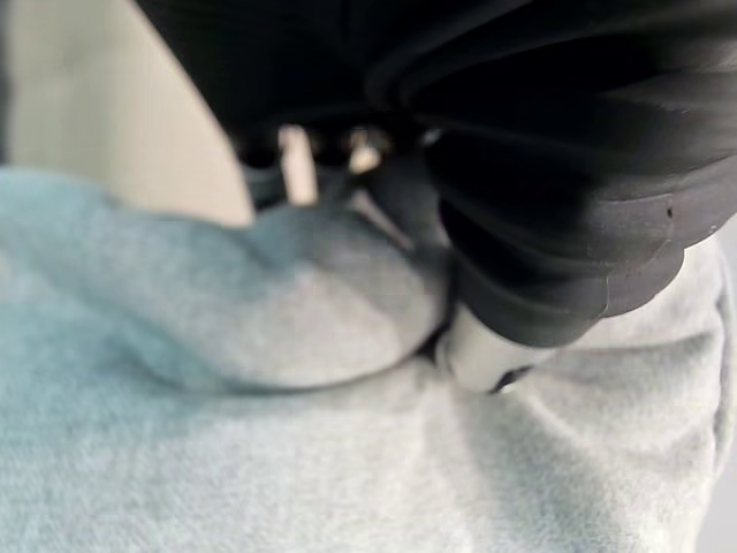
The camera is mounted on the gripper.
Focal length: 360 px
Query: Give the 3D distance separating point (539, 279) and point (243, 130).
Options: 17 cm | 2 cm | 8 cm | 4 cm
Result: 8 cm
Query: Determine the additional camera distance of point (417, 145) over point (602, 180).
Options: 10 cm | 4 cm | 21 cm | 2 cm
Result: 4 cm
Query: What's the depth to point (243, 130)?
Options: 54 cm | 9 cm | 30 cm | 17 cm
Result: 9 cm
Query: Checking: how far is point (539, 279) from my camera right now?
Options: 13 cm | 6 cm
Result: 6 cm
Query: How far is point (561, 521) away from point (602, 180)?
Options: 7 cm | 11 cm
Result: 7 cm
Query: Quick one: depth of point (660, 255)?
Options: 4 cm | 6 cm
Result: 6 cm
